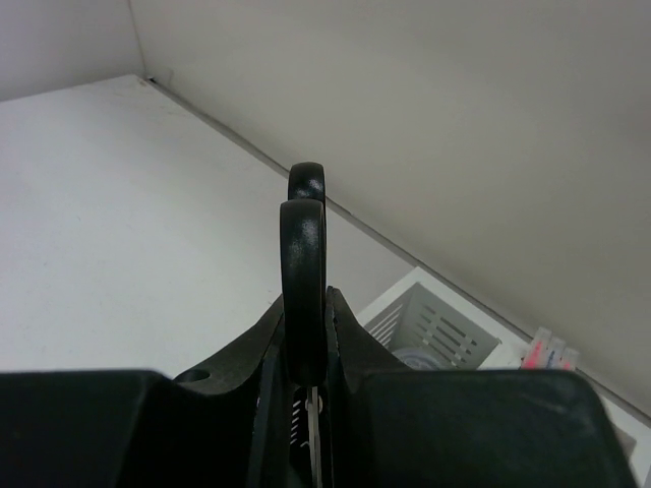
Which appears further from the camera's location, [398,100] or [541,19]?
[398,100]

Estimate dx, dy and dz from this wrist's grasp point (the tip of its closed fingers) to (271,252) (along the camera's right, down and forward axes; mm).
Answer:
(-66, -12, 361)

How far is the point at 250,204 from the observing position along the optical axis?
1.885ft

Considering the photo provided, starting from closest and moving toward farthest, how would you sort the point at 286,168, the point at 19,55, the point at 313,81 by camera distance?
1. the point at 313,81
2. the point at 286,168
3. the point at 19,55

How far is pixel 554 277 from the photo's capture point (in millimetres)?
416

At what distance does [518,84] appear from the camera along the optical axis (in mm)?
356

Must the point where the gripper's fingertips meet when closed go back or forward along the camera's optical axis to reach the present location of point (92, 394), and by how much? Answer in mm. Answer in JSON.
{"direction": "back", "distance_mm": 116}

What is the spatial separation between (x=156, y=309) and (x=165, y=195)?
203 mm

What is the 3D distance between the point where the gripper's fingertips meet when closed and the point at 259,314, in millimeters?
304

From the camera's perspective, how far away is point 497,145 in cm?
39.5

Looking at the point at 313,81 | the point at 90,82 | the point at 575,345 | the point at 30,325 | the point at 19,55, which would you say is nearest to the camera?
the point at 30,325

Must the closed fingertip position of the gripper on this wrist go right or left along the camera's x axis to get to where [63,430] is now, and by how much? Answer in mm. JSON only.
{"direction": "left", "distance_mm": 16}

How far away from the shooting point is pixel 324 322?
0.106 metres

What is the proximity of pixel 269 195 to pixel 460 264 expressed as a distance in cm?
28.6

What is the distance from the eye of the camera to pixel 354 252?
524 mm

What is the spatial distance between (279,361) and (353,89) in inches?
18.09

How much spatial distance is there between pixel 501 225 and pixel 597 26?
0.195 m

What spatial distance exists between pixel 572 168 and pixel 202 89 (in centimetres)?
63.8

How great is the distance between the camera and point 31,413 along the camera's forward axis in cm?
3.2

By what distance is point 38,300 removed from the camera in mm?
424

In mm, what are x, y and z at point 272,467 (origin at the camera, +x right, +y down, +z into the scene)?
(-11, 44, 80)

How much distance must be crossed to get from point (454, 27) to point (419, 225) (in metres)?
0.229

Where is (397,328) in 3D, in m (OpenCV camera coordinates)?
(0.060, 0.071, 0.349)

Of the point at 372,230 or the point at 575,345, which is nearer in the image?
the point at 575,345

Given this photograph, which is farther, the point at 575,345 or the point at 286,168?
the point at 286,168

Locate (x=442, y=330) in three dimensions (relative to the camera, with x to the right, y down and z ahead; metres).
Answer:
(0.092, 0.067, 0.320)

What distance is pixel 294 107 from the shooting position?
1.924ft
